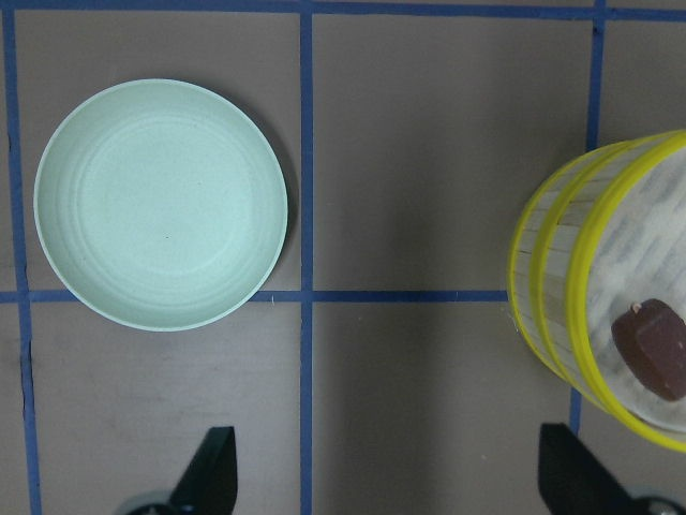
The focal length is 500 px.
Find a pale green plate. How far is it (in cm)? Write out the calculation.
Position in the image: (161, 192)
Edges: (34, 204), (286, 204)
Size in pixels = 286 - 34 = 252 px
Physical size: about 20.0 cm
Distance = focal length * physical size / size in pixels = 500 * 20.0 / 252 = 39.7 cm
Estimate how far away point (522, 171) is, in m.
0.426
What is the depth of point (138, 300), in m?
0.421
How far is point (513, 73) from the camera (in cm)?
41.9
